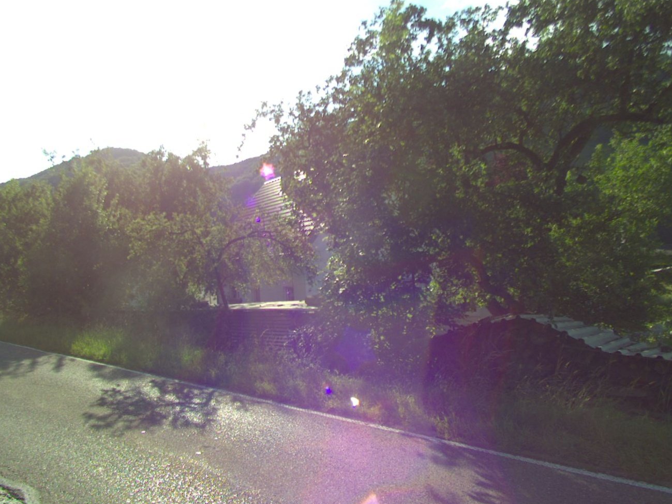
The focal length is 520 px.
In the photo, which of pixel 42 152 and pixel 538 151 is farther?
pixel 42 152

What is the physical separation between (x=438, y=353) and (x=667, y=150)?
6.75 m

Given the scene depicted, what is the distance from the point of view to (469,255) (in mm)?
7256

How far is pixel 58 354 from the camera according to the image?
8985 mm

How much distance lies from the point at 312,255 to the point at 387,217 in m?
3.66

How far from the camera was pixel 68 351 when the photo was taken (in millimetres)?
8969

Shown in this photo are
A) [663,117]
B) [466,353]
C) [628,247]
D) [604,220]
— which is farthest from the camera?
[604,220]

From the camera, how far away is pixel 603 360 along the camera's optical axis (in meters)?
7.10

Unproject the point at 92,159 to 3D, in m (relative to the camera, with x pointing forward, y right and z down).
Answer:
(20.98, -10.32, -3.85)

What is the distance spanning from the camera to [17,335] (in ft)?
35.1

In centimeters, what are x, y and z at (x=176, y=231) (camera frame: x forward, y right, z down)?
(1004, -320, -41)

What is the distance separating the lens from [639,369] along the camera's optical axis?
6714 millimetres

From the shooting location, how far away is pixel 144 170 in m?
18.7

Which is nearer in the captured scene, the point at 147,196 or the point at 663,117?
the point at 663,117

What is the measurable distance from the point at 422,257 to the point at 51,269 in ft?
36.2

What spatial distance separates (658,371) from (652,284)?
1.78 meters

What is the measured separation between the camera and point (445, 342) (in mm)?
8233

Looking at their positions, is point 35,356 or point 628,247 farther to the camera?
point 628,247

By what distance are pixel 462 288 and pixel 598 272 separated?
2209 millimetres

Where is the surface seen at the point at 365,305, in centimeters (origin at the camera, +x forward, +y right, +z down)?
(797, 43, 79)

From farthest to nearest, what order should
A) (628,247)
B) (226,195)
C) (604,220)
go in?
(226,195)
(604,220)
(628,247)

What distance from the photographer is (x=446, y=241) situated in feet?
28.0

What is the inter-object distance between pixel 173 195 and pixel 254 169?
33.3ft
